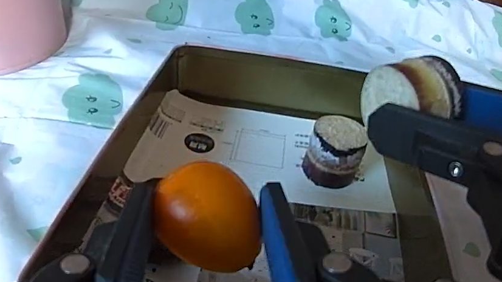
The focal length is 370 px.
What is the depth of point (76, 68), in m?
0.290
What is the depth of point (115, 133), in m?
0.164
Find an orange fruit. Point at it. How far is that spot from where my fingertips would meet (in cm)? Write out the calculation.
Where the fingertips would meet: pixel (205, 196), depth ≈ 13.1 cm
Orange fruit: pixel (205, 211), depth ≈ 10.8 cm
Ahead = object depth - fingertip depth = 10.8 - 13.1 = -2.3 cm
Right of the fingertips ≈ 0.0 cm
Down from the fingertips ≈ -0.1 cm
Distance = √(ahead² + right² + down²) = √((-2.3)² + 0.0² + (-0.1)²) = 2.3 cm
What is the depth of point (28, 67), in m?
0.308
